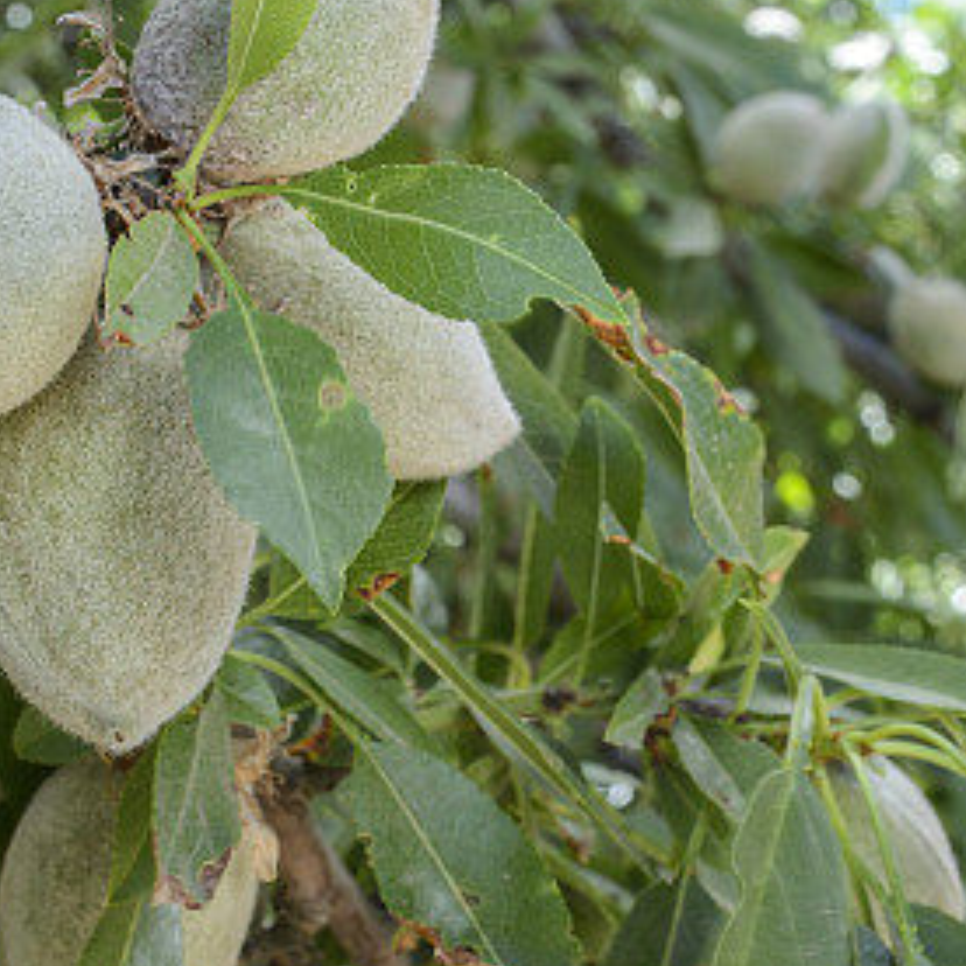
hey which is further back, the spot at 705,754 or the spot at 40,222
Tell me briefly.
Looks like the spot at 705,754.
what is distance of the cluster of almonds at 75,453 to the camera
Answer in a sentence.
Its depth is about 9.6 in.
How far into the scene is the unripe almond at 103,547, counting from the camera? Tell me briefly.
Around 9.5 in.
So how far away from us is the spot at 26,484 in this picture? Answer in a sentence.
That's 9.6 in.
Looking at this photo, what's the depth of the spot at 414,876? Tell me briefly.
Depth: 10.5 in.
